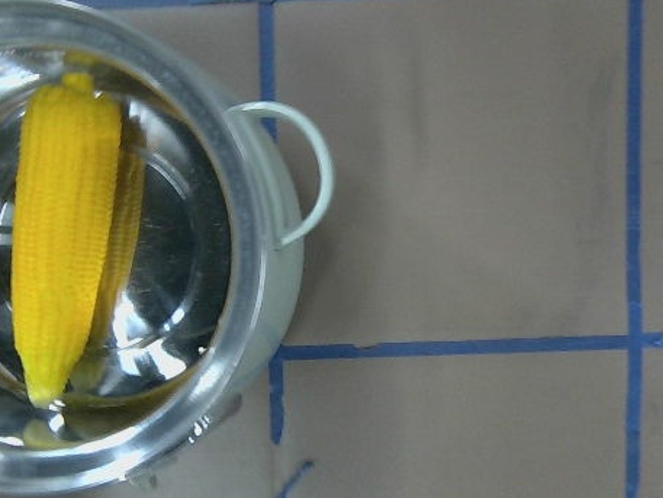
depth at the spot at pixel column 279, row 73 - 0.456 m
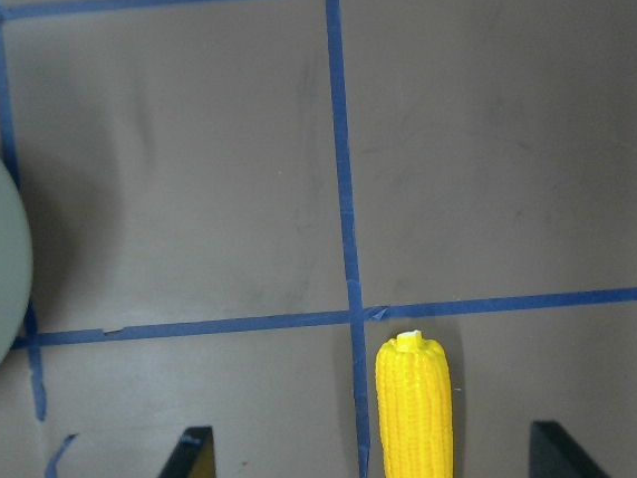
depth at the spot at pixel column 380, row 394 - 0.357 m
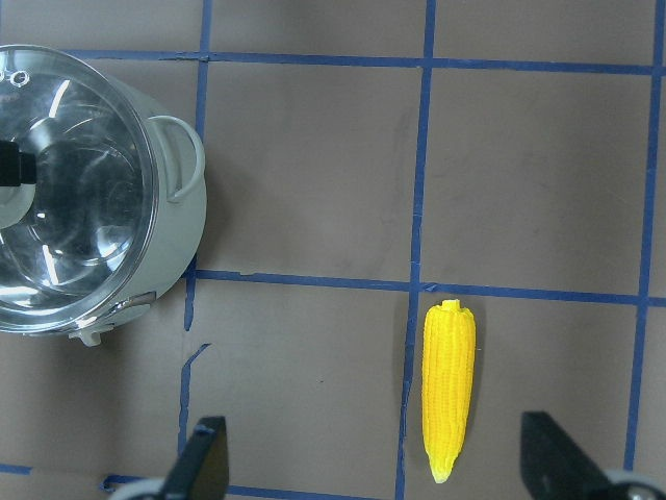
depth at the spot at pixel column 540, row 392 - 0.513 m
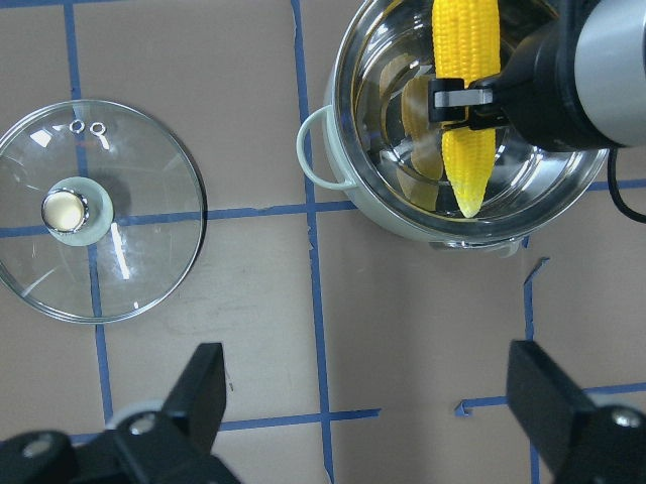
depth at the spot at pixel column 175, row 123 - 0.508 m
